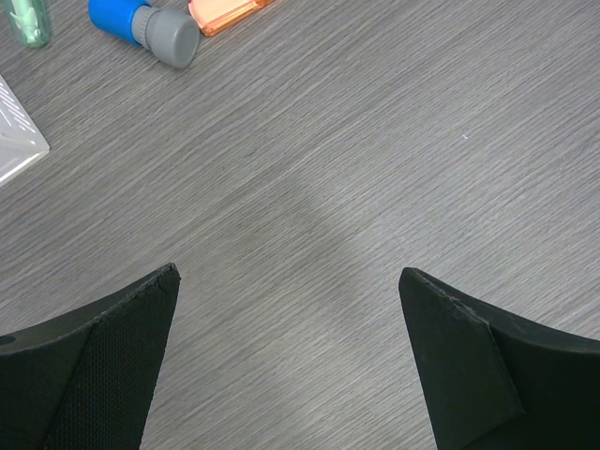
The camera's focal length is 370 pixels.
Checking: how far is the spot at [275, 97] from the spot at [566, 149] in cm? Roughly is fine. Reply in plain English.
=> That's roughly 20 cm.
From the camera's point of view, which is nearer: the spot at [144, 379] or the spot at [344, 282]? Reply in plain English.
=> The nearer one is the spot at [144, 379].
Looking at this photo, what's the depth of the spot at [587, 376] in cm? Roughly is fine. Reply in plain English.
=> That's 6 cm.
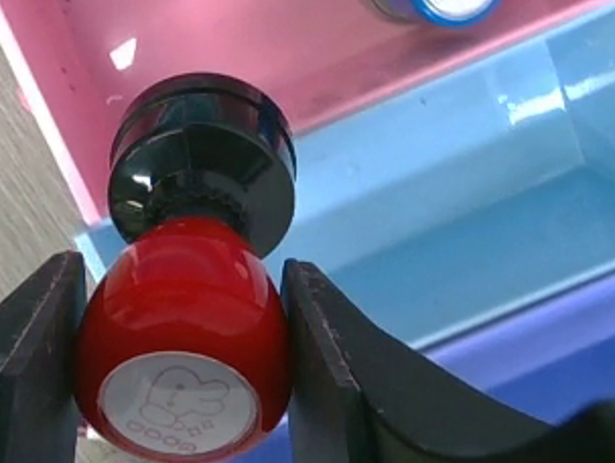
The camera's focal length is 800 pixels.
Checking: how far is the spot at [246, 305] from the spot at [547, 271] in cm? Roughly is fine. Reply in plain English.
=> That's roughly 15 cm.
From the camera's point of view, which is nearer: the spot at [246, 305] or the spot at [9, 149]? Reply in plain English.
=> The nearer one is the spot at [246, 305].
Looking at this photo, what's the depth of the spot at [358, 31] in cm? Roughly is fine. Reply in plain English.
=> That's 28 cm.
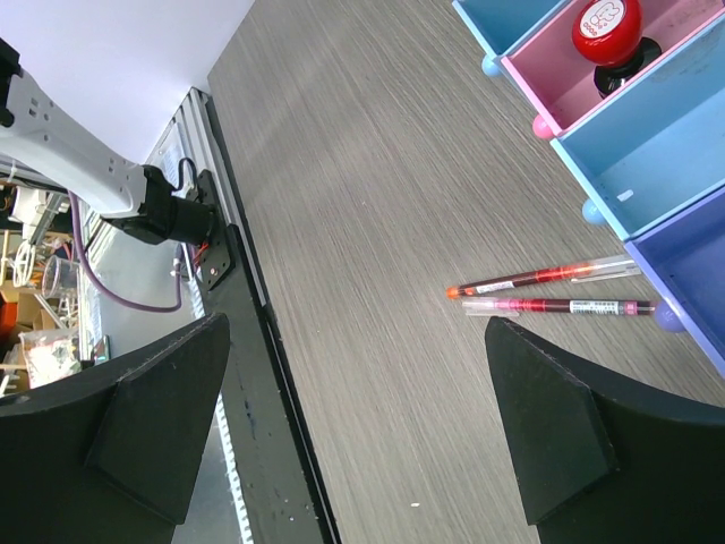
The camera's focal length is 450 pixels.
Checking: how far is the spot at [547, 302] from the spot at [568, 431] in cm? Roughly is fine. Reply in plain English.
=> That's roughly 24 cm.
From the camera's point of view, which is nearer: the spot at [259, 248] or the spot at [644, 186]? Reply in plain English.
=> The nearer one is the spot at [644, 186].
Looking at this photo, what's the depth of the spot at [437, 213] in cm? Roughly is fine. Reply in plain English.
=> That's 40 cm.
